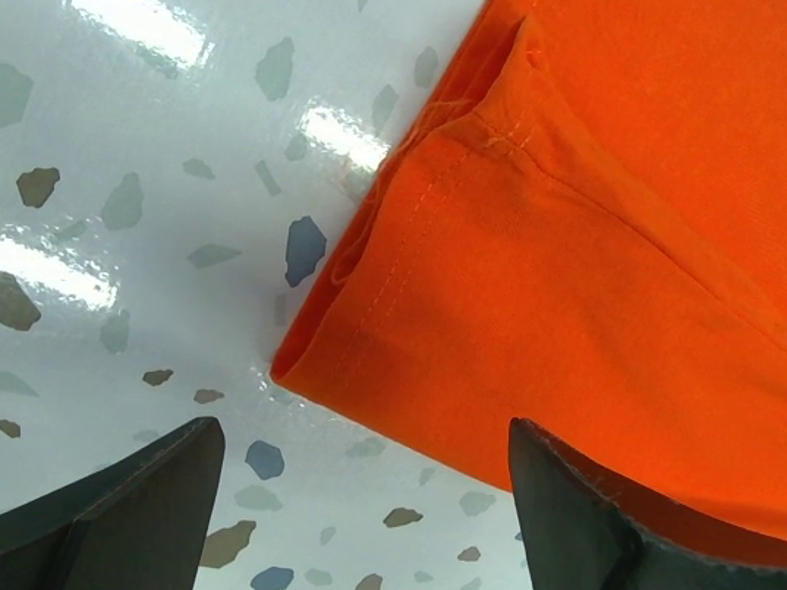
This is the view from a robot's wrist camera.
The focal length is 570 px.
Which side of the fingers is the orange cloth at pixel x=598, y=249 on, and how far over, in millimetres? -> right by 82 mm
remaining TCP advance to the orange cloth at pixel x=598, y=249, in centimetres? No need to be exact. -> ~8 cm
